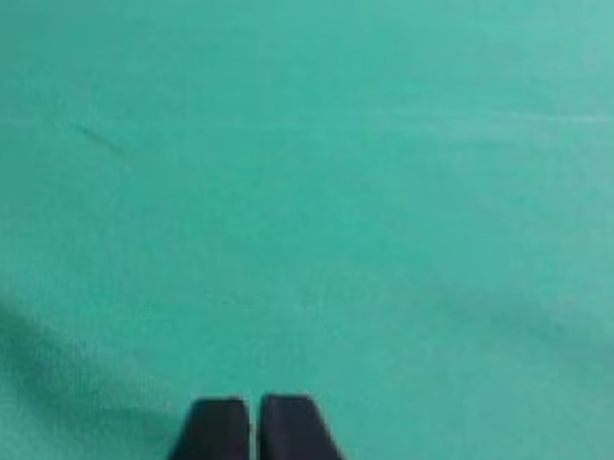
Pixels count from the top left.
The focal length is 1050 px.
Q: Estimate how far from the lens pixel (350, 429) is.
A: From the look of it, pixel (350, 429) is 277 mm from the camera.
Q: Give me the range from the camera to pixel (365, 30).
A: Seen from the camera, pixel (365, 30) lies at a depth of 395 mm.
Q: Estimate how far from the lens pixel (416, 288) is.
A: From where the picture was taken, pixel (416, 288) is about 310 mm away.
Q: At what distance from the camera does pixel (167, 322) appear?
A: Pixel (167, 322) is at a depth of 296 mm.
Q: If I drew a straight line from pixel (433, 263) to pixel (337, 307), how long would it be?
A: The distance separating pixel (433, 263) and pixel (337, 307) is roughly 34 mm.
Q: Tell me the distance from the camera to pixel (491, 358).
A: Pixel (491, 358) has a depth from the camera of 296 mm.
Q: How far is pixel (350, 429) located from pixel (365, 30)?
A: distance from pixel (350, 429) to pixel (365, 30) is roughly 174 mm
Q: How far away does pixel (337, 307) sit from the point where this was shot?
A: In this image, the depth of pixel (337, 307) is roughly 303 mm.
